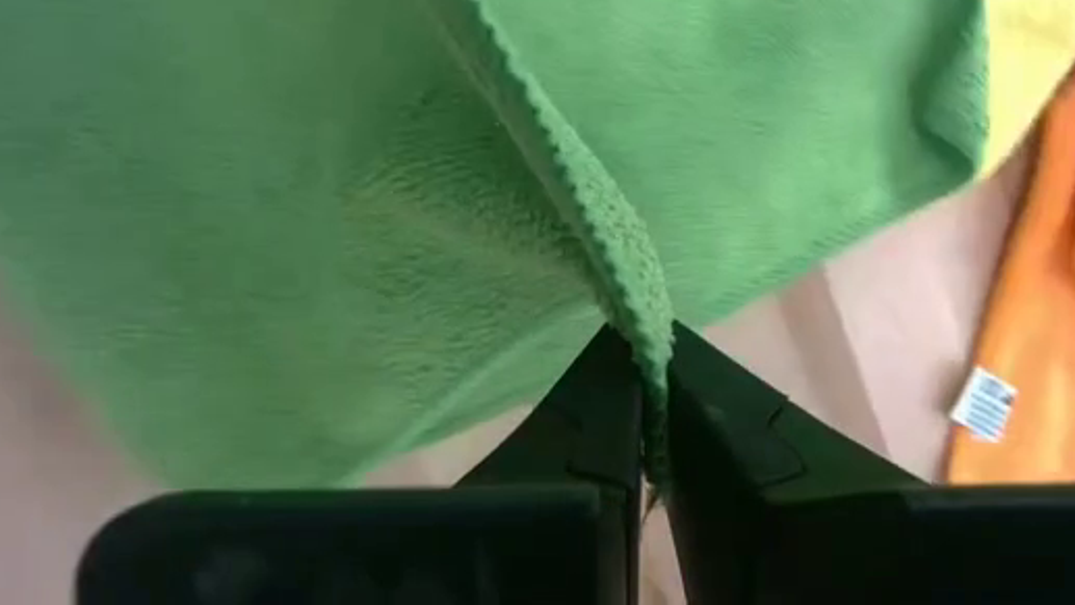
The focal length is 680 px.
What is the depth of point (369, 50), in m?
0.153
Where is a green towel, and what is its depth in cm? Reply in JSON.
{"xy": [387, 113], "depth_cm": 15.4}
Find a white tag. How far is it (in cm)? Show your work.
Pixel: (980, 414)
Endpoints: (973, 430), (999, 381)
Span in pixels = sqrt((999 - 973)^2 + (430 - 381)^2) = 55 px
Real span: about 2.0 cm
Depth = focal length * real span / span in pixels = 680 * 2.0 / 55 = 24.7 cm
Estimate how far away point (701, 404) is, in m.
0.075
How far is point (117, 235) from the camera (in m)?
0.142
